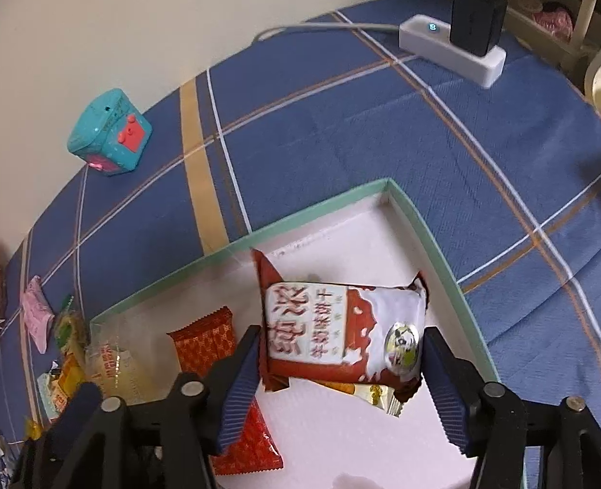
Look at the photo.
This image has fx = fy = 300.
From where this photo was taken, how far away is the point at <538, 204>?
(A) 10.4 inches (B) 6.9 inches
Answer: (B)
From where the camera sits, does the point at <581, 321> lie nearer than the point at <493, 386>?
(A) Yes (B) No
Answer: (B)
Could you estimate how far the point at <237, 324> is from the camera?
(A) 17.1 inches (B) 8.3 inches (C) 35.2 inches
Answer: (B)
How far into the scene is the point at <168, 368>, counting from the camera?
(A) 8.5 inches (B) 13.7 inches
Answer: (A)
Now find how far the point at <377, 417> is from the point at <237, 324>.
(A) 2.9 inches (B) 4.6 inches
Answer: (B)
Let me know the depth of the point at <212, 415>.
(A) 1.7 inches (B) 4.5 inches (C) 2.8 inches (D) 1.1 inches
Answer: (C)
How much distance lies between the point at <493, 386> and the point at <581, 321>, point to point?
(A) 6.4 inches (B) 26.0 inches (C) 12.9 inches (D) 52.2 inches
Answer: (A)
